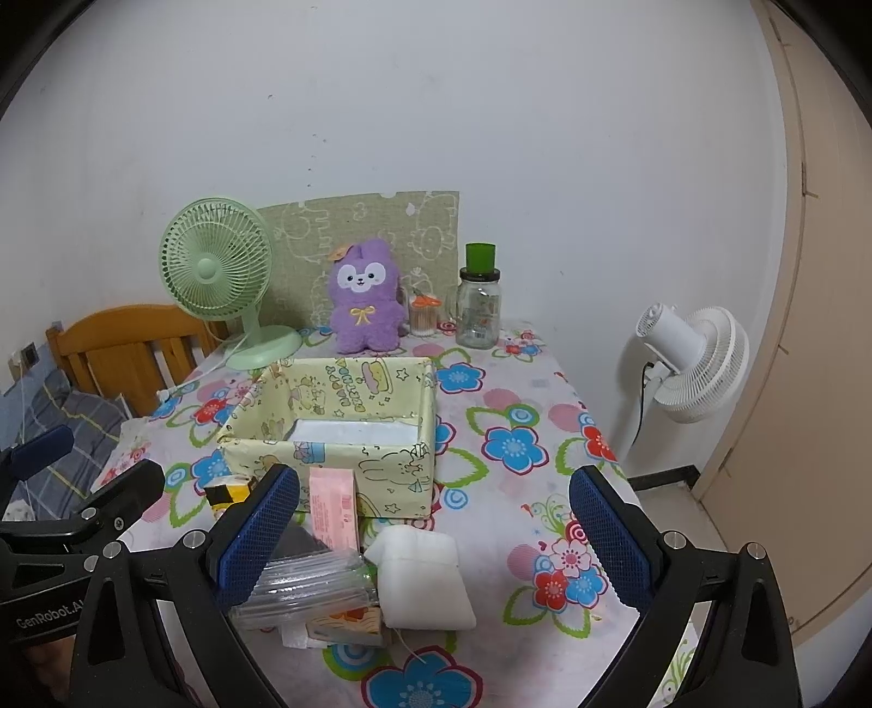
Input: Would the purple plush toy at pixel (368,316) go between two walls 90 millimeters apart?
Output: Nope
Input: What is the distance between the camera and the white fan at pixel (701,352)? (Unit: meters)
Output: 0.551 meters
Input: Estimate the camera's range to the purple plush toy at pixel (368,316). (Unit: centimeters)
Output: 58.1 centimeters
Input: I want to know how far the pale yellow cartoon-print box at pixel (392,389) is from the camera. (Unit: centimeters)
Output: 39.2 centimeters
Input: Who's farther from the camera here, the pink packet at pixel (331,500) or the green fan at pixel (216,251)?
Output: The green fan
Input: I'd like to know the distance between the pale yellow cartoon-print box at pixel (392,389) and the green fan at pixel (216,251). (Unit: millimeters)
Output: 355 millimeters
